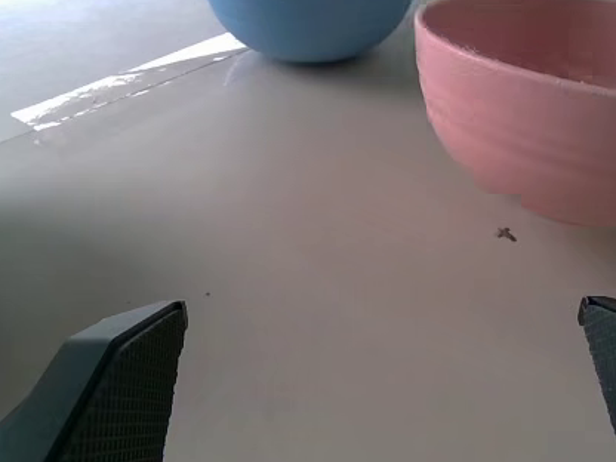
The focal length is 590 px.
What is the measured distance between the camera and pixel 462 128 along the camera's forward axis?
19.2 centimetres

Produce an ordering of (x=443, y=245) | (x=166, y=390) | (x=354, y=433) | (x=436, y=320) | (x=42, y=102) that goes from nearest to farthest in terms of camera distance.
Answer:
(x=166, y=390) < (x=354, y=433) < (x=436, y=320) < (x=443, y=245) < (x=42, y=102)

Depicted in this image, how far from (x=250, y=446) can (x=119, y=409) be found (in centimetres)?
9.5

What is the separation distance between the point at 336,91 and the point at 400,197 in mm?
108

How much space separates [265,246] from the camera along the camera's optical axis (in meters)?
0.229

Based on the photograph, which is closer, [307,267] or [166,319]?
[166,319]

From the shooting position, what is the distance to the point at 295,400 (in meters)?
0.172

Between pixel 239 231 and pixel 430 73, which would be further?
pixel 239 231

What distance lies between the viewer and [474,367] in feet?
0.586

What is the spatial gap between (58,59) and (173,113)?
11.3cm

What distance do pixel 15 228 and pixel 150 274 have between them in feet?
0.222

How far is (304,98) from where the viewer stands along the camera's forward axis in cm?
32.8

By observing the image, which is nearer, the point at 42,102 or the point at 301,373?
the point at 301,373

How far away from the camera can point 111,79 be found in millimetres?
354

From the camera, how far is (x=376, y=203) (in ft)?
0.817

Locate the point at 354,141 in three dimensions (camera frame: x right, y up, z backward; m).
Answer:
(0.023, 0.044, -0.290)

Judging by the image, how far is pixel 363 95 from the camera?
329 millimetres

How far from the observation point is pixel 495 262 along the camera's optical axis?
0.216 m

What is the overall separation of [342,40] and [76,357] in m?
0.287

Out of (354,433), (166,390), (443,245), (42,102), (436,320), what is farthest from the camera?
(42,102)

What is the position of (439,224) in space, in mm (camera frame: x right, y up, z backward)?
(53, 3, -236)

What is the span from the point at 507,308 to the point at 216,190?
0.134 m

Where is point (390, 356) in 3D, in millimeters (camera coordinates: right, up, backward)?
(26, -40, -184)
